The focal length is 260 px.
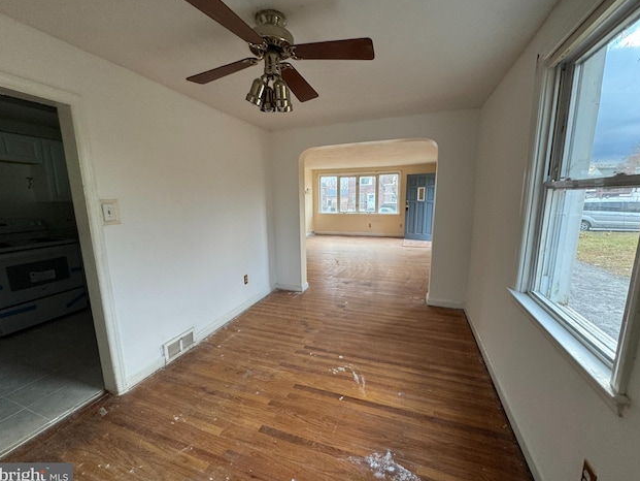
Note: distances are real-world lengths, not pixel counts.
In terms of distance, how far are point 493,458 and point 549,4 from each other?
7.14 ft

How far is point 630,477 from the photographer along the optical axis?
0.69 metres

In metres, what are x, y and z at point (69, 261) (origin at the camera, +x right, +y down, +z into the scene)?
(-2.78, 0.24, 2.92)

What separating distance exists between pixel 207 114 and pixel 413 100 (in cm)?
189

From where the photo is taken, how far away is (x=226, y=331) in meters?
2.61

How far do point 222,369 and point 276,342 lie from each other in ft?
1.71

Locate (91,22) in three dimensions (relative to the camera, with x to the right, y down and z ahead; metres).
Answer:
(-1.12, -1.07, 1.29)

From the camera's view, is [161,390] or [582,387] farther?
[161,390]

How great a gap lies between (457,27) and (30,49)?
2.17m

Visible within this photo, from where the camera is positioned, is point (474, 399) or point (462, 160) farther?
point (462, 160)

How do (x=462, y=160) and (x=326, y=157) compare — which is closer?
(x=462, y=160)

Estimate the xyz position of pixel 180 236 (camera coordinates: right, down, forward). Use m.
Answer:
(-1.17, -0.03, 2.21)

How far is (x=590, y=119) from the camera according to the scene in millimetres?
1106

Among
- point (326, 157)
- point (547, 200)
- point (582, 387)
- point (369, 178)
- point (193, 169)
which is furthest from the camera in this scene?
point (369, 178)

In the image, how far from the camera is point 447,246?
9.67ft

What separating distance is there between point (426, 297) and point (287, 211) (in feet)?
6.97

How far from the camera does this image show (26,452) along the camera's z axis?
1.37m

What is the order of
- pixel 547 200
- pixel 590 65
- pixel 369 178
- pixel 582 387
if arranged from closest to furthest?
pixel 582 387, pixel 590 65, pixel 547 200, pixel 369 178

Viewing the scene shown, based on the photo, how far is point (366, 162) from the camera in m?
6.74

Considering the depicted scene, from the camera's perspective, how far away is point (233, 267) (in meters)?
2.88

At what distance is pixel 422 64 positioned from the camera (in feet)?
5.67

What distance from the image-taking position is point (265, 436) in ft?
4.75

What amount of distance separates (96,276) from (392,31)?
2242 mm
